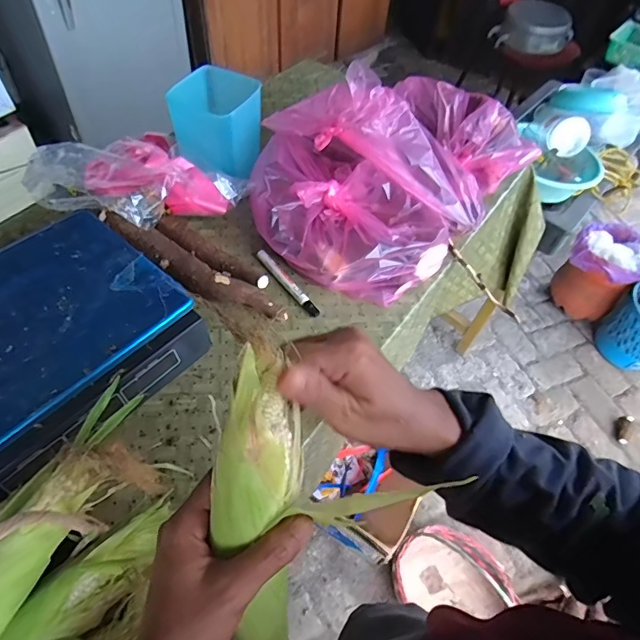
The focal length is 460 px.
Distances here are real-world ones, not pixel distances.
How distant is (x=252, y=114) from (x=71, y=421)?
1.799ft

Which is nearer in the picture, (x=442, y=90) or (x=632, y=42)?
(x=442, y=90)

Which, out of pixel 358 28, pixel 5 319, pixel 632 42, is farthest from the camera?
pixel 358 28

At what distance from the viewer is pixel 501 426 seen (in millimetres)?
307

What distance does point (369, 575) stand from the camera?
1.195 meters

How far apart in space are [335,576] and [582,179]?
1177 mm

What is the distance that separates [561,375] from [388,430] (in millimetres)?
1573

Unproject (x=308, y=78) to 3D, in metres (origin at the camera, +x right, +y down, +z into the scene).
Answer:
(-0.027, -0.557, 1.062)

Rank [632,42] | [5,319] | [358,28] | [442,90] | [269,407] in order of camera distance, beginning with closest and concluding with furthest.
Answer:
[269,407], [5,319], [442,90], [632,42], [358,28]

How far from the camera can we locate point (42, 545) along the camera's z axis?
383 mm

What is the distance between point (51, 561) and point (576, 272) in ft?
5.525

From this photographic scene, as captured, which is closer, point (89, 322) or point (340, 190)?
point (89, 322)

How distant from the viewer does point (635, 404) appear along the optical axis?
1.562 meters

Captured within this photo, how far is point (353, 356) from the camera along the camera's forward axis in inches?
10.64

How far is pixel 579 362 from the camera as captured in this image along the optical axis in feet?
5.443

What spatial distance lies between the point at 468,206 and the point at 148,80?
1432mm

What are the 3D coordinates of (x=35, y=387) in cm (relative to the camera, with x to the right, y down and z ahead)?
(-29.6, 7.0, 47.9)

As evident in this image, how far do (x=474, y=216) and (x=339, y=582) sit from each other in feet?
3.207

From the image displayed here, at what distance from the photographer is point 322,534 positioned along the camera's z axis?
123.5cm

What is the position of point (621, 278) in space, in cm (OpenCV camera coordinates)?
(99.7, -13.7, 152.4)

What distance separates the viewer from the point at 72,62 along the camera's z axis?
4.894 ft

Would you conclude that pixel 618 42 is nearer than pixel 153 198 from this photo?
No

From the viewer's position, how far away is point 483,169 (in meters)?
0.796
